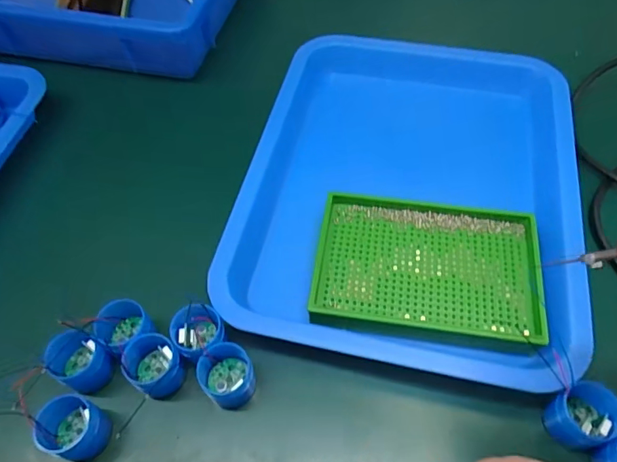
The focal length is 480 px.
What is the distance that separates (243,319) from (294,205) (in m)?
0.12

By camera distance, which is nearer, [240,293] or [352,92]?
[240,293]

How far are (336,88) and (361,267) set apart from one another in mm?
185

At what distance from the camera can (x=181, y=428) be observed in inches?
10.65

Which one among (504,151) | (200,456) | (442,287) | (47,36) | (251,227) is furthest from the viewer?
(47,36)

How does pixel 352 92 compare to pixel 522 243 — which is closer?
pixel 522 243

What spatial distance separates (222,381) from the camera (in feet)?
0.90

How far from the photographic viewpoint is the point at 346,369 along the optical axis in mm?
279

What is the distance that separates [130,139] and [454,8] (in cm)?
44.6

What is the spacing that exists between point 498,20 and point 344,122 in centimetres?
35.0

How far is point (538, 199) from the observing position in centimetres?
33.8

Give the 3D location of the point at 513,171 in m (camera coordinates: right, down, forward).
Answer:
(0.162, -0.047, 0.376)

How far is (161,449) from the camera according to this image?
265 millimetres

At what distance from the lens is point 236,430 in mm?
268

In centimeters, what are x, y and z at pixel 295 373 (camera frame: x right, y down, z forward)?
(-0.8, 8.4, 28.1)

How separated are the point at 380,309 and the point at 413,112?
0.21 meters

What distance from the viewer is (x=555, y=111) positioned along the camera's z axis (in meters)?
0.37

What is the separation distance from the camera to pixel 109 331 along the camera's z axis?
288 mm

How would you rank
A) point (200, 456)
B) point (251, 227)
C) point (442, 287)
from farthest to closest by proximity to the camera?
point (251, 227) → point (442, 287) → point (200, 456)

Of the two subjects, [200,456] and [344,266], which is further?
[344,266]

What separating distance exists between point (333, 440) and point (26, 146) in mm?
339

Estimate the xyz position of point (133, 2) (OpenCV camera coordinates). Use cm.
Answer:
(-18.5, -24.2, 50.6)

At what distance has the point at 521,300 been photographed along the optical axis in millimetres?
289
